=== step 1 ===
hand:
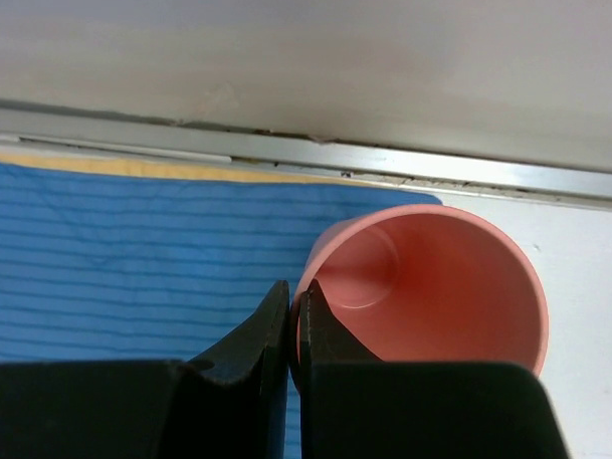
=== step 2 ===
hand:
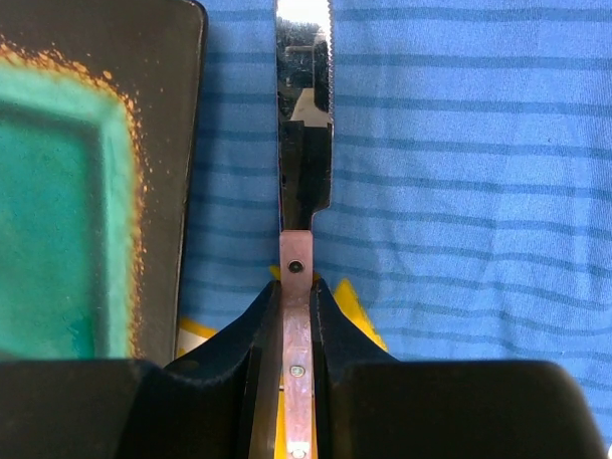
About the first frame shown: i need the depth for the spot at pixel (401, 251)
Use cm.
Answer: 23.0
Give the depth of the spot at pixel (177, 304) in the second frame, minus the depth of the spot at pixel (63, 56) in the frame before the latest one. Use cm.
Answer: -11.4
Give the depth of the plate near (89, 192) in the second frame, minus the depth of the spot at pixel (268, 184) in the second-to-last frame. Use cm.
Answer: -16.0
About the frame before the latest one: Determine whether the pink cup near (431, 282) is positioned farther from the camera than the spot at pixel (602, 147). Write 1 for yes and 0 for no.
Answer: 0
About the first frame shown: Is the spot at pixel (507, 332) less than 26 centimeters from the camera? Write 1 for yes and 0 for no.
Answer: 1
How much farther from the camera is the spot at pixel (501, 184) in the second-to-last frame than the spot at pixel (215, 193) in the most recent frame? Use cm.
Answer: 17.9
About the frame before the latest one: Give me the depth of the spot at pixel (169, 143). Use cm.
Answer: 32.6
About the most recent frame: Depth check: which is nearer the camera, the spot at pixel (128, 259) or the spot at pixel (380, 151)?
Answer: spot at pixel (380, 151)
